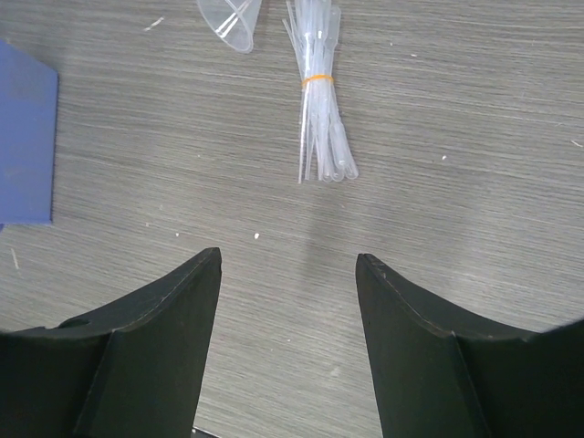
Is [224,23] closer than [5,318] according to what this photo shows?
Yes

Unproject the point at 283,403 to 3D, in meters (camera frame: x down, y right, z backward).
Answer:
(0.164, -0.009, -0.314)

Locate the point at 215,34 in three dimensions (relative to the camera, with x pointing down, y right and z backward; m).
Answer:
(-0.178, -0.075, -0.342)

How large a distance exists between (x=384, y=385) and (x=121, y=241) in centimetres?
32.3

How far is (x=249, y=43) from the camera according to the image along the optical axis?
31.3cm

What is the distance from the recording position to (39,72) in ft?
1.18

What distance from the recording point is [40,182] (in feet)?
1.19

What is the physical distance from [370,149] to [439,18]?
0.12 metres

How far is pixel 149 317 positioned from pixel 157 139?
308 mm

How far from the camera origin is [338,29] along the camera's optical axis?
0.30 meters

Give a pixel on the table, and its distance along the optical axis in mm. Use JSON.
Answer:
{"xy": [138, 164], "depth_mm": 356}

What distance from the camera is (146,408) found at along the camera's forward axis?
0.08 meters

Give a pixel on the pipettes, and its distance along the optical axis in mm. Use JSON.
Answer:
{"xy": [321, 128], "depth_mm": 286}

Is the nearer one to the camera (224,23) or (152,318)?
(152,318)

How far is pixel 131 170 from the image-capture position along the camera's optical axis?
35.7 cm

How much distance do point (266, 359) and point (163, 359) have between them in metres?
0.25

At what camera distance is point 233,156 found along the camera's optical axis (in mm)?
333

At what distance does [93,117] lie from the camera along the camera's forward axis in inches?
14.58

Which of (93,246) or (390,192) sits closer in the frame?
(390,192)
